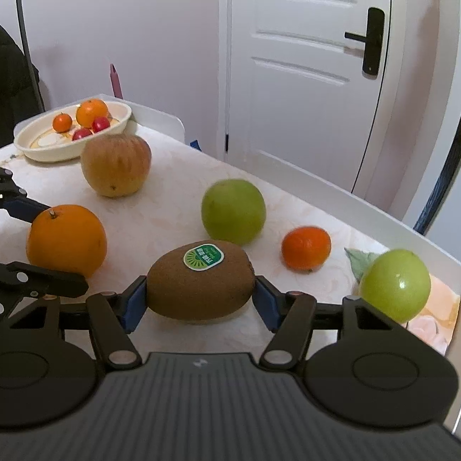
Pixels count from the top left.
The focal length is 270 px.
[request] Is the width of the kiwi located at <199, 279> above 9 centimetres?
1. Yes
2. No
[reply] 2
[request] how far away is the table located at <167, 184> from the kiwi located at <199, 279>
1. 18.2 centimetres
2. 63.9 centimetres
3. 34.1 centimetres
[reply] 1
[request] whats closer to the camera the kiwi located at <199, 279> or the white door located at <302, 81>
1. the kiwi
2. the white door
[reply] 1
